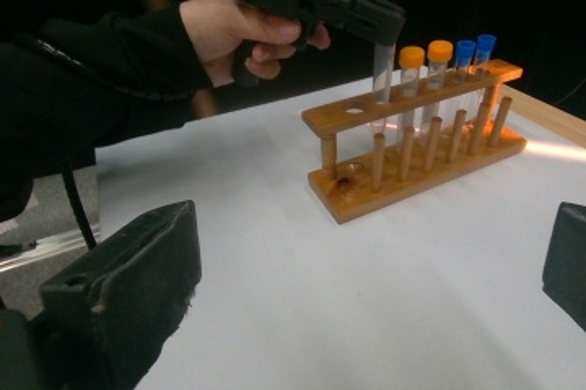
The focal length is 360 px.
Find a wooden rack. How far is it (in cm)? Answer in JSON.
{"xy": [360, 184], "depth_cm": 34.1}
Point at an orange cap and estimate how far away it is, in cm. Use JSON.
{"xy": [440, 54], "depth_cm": 31.2}
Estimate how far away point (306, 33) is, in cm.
27.2
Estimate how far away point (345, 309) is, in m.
0.256
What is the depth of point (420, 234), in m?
0.309
